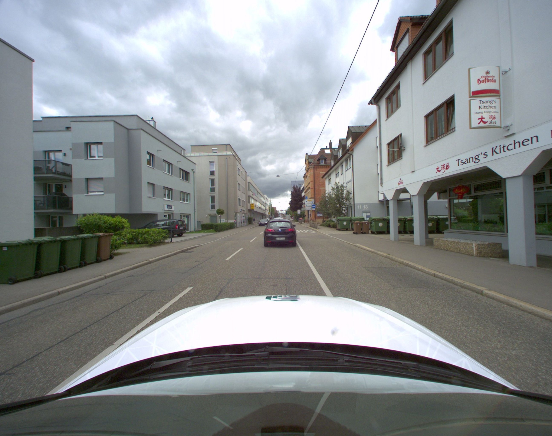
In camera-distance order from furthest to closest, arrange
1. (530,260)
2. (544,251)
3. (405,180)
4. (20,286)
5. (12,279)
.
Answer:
(405,180) > (544,251) > (530,260) > (12,279) > (20,286)

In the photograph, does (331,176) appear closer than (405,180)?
No

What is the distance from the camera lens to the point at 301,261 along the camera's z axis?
279 inches

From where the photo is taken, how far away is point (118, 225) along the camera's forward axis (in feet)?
43.2

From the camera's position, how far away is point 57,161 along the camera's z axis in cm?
1653

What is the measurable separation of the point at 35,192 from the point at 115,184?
21.3ft

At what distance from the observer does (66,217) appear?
17.7 meters

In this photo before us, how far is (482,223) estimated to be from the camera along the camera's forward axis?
967 centimetres

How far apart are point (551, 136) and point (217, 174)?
33.5 metres

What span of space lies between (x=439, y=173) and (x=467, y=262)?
389 cm

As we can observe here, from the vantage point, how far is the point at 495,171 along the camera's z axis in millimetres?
6148

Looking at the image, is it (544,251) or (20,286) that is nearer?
(20,286)

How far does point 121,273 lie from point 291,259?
546cm

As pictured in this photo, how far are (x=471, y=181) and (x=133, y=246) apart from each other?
58.6 feet

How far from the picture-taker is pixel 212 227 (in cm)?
2877

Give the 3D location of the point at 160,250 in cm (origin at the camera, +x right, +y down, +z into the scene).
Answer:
(-589, 165, 1017)

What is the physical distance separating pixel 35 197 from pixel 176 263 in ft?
29.1

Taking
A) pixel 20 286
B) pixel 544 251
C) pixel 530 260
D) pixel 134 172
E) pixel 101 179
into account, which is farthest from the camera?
pixel 134 172

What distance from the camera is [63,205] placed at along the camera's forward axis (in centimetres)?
1693

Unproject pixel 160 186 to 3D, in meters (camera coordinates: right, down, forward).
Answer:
(-11.91, -2.97, 20.58)

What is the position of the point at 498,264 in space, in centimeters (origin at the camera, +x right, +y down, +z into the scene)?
(609, 131, 575)

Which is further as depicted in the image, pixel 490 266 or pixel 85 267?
pixel 85 267

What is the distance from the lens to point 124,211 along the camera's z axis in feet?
56.6
